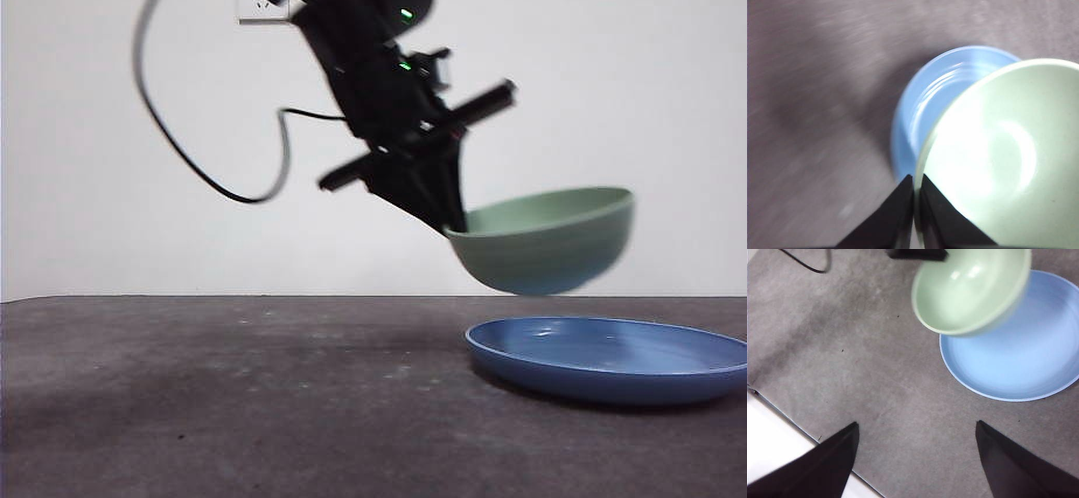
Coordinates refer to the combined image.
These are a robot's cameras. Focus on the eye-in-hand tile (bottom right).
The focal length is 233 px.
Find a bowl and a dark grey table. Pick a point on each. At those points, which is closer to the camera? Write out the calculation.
Bowl: pixel (969, 290), depth ~ 30.5 cm
Dark grey table: pixel (850, 363), depth ~ 41.9 cm
Compare the depths: 30.5 < 41.9
Answer: bowl
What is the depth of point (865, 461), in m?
0.344
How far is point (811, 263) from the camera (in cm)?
56.6
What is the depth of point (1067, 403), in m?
0.288
